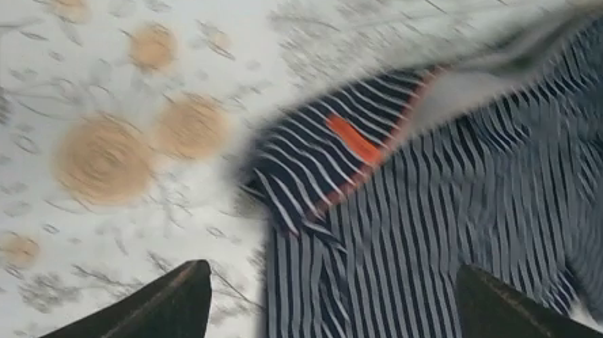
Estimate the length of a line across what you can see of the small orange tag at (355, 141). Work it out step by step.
Real span: about 3.3 cm
Opposite edges: (329, 117), (378, 162)
Span in the image = sqrt((378 - 329)^2 + (162 - 117)^2) = 67 px
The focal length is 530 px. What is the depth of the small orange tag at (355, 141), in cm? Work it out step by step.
Depth = focal length * real span / span in the image = 530 * 3.3 / 67 = 26.1 cm
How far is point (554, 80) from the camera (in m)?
0.320
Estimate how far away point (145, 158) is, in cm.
24.2
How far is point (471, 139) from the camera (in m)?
0.312
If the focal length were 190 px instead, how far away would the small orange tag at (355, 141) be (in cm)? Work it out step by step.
Depth = focal length * real span / span in the image = 190 * 3.3 / 67 = 9.4 cm
